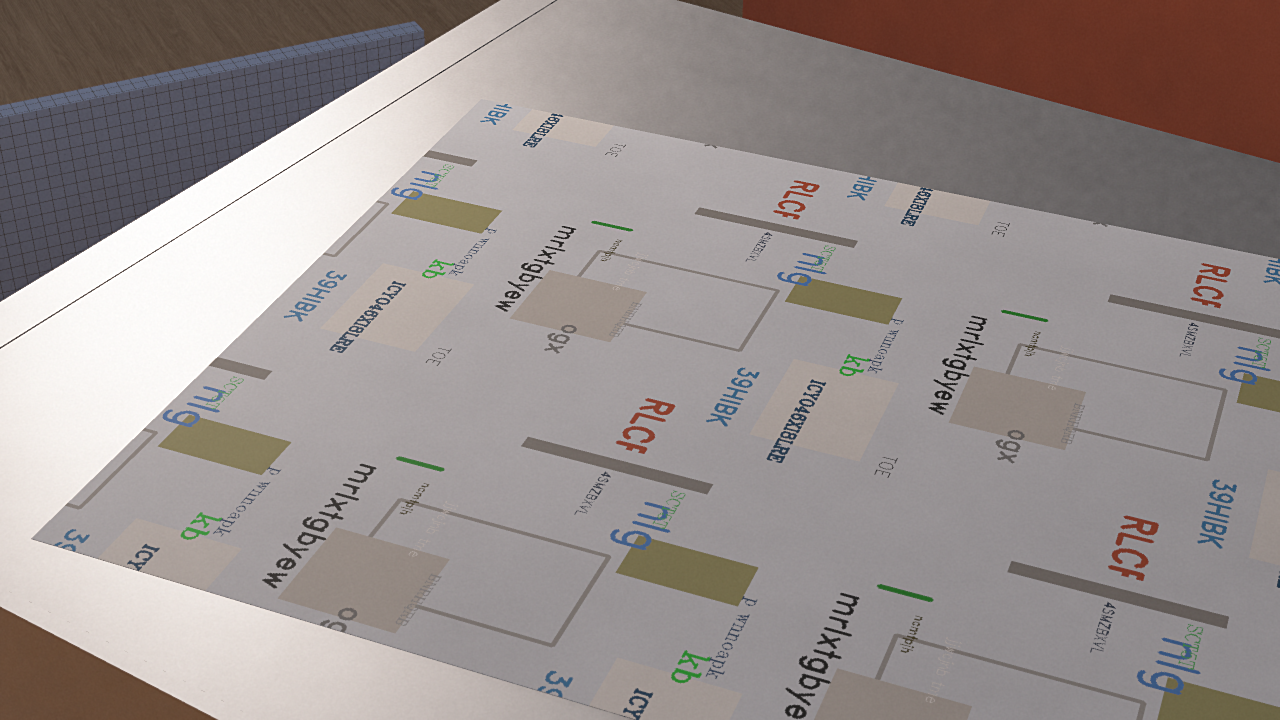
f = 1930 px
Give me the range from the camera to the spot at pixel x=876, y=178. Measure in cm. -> Around 51.7 cm.
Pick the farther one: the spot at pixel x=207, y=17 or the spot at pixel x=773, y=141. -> That's the spot at pixel x=207, y=17.
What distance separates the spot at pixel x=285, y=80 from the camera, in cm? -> 152.2 cm from the camera.
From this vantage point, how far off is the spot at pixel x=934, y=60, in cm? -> Maybe 122.4 cm.
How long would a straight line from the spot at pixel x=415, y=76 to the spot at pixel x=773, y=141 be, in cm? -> Straight line: 10.9 cm.
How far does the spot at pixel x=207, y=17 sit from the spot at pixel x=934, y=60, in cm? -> Around 263.6 cm, point to point.
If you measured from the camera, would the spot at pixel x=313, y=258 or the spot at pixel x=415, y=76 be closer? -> That would be the spot at pixel x=313, y=258.
